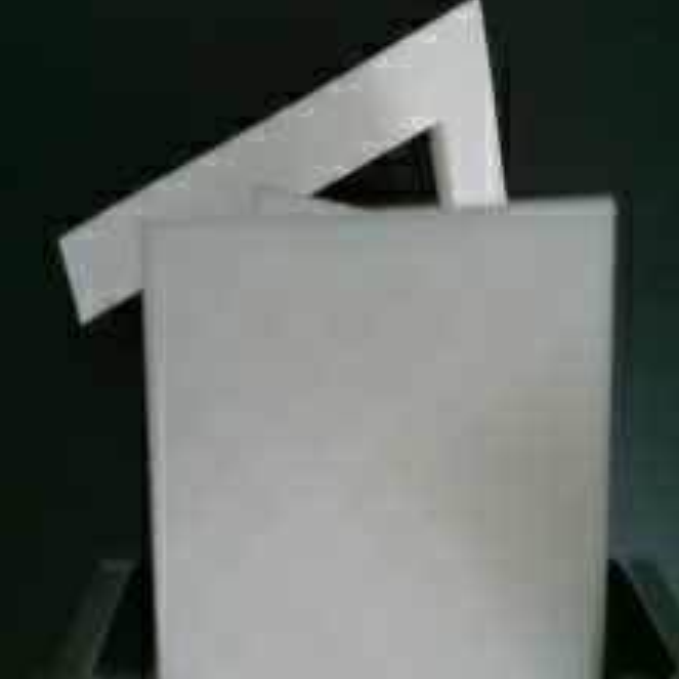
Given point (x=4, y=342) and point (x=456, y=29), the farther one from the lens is point (x=4, y=342).
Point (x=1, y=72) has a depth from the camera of 20.9 centimeters.
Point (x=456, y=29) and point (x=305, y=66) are 6.5 centimeters apart.
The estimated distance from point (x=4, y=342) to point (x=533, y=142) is 24.7 centimeters.
